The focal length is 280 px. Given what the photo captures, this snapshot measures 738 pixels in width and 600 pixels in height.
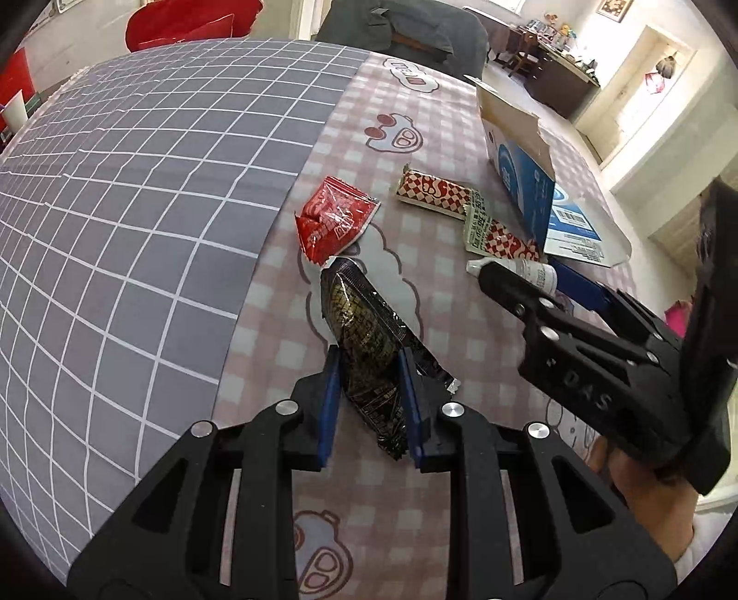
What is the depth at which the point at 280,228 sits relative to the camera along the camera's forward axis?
153mm

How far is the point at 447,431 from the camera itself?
70 millimetres

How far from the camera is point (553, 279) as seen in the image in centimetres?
15.3

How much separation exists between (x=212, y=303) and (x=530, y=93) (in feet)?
12.614

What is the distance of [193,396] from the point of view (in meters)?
0.107

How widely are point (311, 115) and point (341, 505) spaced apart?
265mm

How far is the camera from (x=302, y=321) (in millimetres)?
135

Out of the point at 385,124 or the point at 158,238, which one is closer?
the point at 158,238

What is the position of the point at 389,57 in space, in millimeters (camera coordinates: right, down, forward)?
(28, -310, 296)

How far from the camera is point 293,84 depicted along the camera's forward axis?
223mm

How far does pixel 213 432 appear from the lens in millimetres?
62

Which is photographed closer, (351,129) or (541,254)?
(541,254)

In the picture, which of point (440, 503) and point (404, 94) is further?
point (404, 94)

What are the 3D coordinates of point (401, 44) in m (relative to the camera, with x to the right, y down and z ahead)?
(0.103, -0.757, 0.652)

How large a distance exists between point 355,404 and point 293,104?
0.777ft

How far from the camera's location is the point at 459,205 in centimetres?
18.1

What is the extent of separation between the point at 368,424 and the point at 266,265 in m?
0.094
